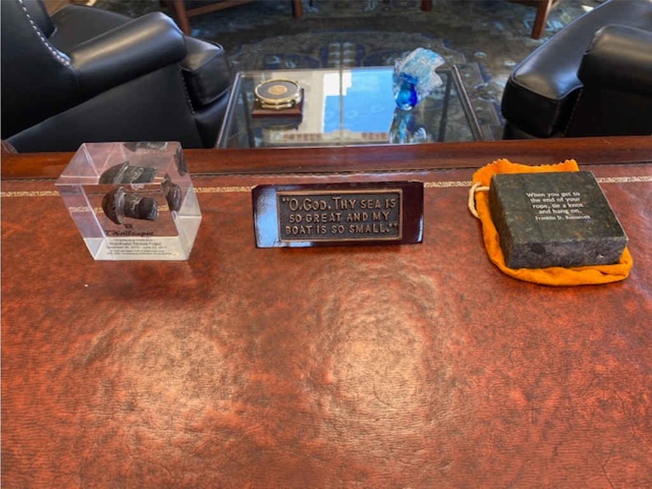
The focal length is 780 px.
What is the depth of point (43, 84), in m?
1.12
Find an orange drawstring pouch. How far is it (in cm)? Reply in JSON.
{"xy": [535, 273], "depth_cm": 75.8}
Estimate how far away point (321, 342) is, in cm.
72.6
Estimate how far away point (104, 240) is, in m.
0.80
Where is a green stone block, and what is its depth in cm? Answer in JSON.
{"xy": [554, 219], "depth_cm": 76.1}
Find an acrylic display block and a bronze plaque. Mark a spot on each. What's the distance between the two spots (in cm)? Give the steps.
Acrylic display block: at (132, 200), depth ≈ 75.0 cm
Bronze plaque: at (338, 214), depth ≈ 79.1 cm
Gap across the image ≈ 19.9 cm
Depth gap = 79.1 - 75.0 = 4.1 cm
Straight-line distance = √(gap across the image² + depth gap²) = √(19.9² + 4.1²) = 20.3 cm
